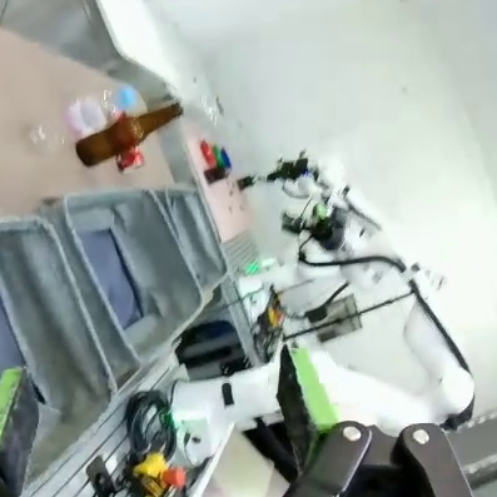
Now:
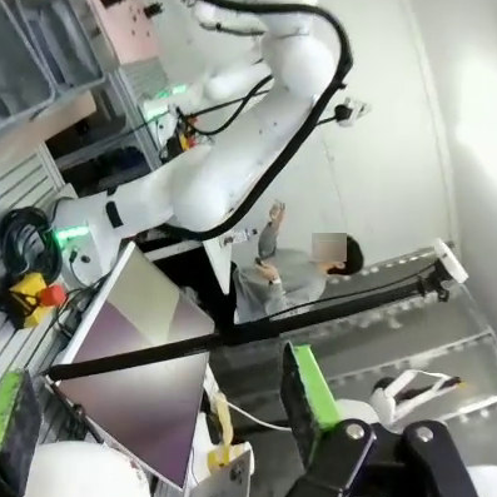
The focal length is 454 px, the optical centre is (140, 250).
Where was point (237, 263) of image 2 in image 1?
hidden
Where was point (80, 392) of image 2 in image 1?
out of view
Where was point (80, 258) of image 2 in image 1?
[192, 439]
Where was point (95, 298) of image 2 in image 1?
[200, 476]
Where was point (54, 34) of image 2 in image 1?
[184, 226]
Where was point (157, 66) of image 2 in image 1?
[248, 240]
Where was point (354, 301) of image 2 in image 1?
hidden
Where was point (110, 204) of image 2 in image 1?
[225, 386]
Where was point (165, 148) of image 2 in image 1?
[257, 323]
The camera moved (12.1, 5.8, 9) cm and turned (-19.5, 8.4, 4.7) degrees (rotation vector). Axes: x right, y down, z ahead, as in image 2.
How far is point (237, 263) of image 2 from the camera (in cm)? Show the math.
Same point in image 1: hidden, so can't triangulate
Depth by eye ≈ 275.4 cm
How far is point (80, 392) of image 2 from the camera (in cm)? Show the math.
Same point in image 1: out of view, so can't triangulate
Depth by eye ≈ 80.8 cm
